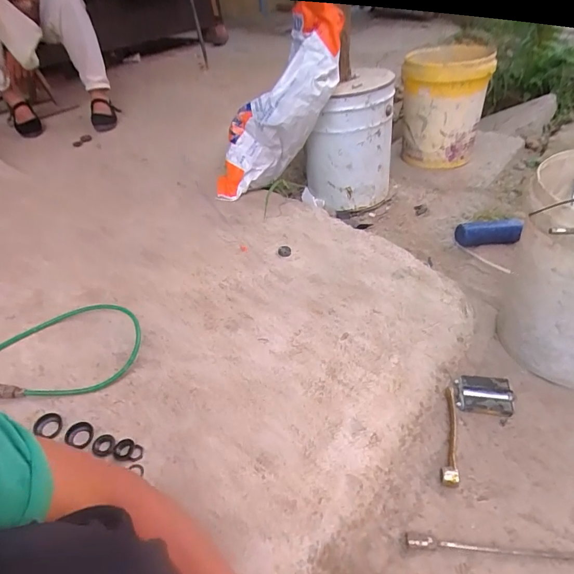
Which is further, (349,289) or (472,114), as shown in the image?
(472,114)

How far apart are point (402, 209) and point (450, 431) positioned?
2.738 feet

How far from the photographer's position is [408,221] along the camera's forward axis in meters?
1.292

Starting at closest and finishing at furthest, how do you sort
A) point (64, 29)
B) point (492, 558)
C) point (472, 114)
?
point (492, 558)
point (472, 114)
point (64, 29)

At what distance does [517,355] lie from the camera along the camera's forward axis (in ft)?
2.731

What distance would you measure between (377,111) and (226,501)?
101.9 cm

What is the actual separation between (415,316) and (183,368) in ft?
1.607

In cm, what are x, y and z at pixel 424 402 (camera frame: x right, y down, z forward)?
(25.9, 21.8, 77.1)

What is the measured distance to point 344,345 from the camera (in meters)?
0.818

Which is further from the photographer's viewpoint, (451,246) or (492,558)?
(451,246)

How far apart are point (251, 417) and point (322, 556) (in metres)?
0.224

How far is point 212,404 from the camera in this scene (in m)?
0.702

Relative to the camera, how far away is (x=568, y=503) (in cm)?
62.5

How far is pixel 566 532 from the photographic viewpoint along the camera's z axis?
595 millimetres

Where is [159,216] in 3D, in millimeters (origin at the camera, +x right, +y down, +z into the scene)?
(-383, -214, 1230)

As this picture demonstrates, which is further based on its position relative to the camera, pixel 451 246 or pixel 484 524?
pixel 451 246

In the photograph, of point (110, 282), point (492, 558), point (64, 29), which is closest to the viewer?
point (492, 558)

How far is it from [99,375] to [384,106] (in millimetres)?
985

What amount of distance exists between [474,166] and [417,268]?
2.482 ft

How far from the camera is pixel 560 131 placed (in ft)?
5.718

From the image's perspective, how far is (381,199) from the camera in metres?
1.347

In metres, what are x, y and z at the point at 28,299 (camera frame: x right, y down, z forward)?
(-0.537, 0.027, 0.850)

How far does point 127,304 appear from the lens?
2.825 ft
